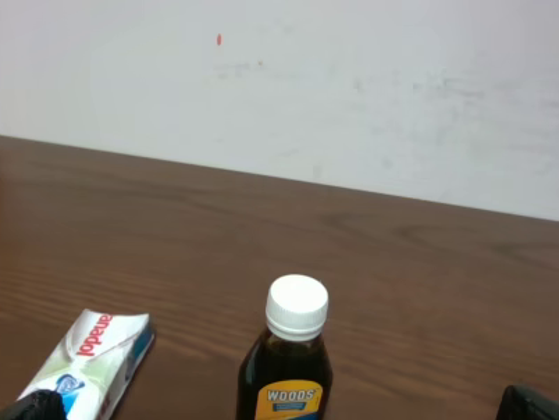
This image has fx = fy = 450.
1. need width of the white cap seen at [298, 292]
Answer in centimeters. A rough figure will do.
3
